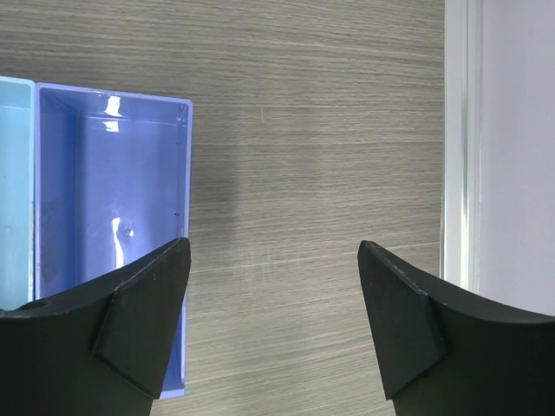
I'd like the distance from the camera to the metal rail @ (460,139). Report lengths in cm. 34.1 cm
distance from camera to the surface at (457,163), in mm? 340 mm
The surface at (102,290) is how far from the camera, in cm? 8.7 cm
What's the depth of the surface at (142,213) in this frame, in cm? 24.6 cm
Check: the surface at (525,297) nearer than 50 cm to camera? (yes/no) yes
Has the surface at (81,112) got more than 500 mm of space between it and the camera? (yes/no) no
